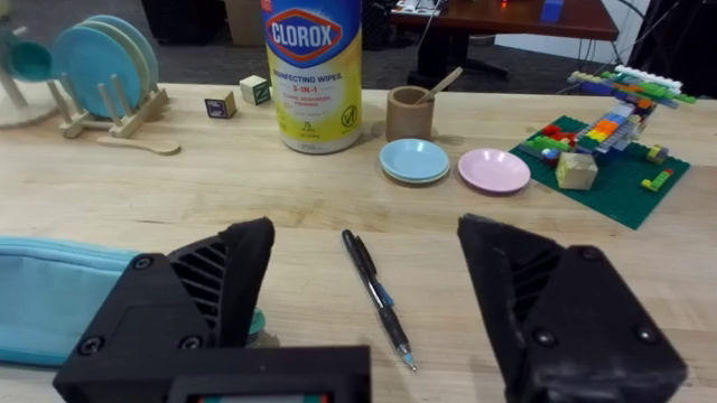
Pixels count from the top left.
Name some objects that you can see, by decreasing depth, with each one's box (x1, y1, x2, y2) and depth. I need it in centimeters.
wooden block: [240, 75, 271, 105], 58.9 cm
teal toy cup: [6, 41, 52, 82], 56.1 cm
wooden block: [204, 91, 236, 119], 55.6 cm
light blue plate: [87, 15, 159, 86], 53.2 cm
light blue plate: [53, 27, 141, 118], 51.2 cm
brown wooden cup: [385, 86, 435, 142], 49.2 cm
light blue plate: [380, 139, 449, 180], 47.6 cm
pink plate: [458, 149, 530, 193], 46.9 cm
colorful lego structure: [511, 66, 696, 229], 46.1 cm
green lego baseplate: [510, 116, 690, 229], 44.1 cm
wooden block: [556, 152, 598, 190], 42.5 cm
black pen: [342, 229, 417, 372], 36.9 cm
light blue pouch: [0, 237, 138, 366], 26.1 cm

